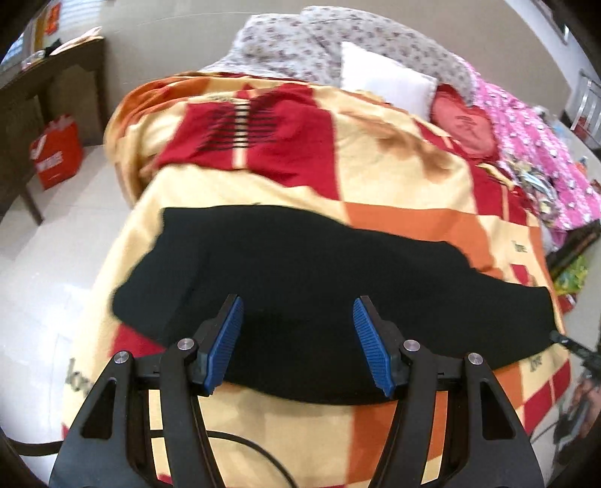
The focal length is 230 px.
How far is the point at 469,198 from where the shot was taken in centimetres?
30.6

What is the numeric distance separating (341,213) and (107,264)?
0.247m

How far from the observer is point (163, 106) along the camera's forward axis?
31.8cm

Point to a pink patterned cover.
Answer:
[544,158]

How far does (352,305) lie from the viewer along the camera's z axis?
0.545ft

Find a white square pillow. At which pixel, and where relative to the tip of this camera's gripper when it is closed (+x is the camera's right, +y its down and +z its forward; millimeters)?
[382, 82], offset (296, -602, 490)

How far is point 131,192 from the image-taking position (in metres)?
0.348

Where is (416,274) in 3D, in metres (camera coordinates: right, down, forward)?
(0.112, 0.027, 0.197)

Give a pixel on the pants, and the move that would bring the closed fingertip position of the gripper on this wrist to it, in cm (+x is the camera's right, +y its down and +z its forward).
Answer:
[300, 270], offset (0.2, -1.6, 4.0)

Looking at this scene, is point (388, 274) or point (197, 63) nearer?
point (388, 274)

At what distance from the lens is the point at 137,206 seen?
0.202 metres

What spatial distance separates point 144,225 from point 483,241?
448 mm

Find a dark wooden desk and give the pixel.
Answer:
(41, 82)

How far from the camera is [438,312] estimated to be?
0.180 metres

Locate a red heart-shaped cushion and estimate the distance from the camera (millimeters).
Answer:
(466,127), 679 millimeters

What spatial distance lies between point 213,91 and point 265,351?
0.521 metres

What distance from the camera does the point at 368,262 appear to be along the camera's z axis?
0.625 feet

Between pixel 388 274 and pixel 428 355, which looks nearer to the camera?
pixel 428 355

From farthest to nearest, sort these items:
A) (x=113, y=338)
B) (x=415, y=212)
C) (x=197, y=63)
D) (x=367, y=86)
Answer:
(x=197, y=63) → (x=367, y=86) → (x=415, y=212) → (x=113, y=338)

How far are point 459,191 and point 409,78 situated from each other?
652 millimetres

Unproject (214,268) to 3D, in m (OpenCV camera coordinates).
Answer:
(-0.060, 0.017, 0.160)

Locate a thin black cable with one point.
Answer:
(245, 442)

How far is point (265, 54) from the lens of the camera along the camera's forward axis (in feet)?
2.122
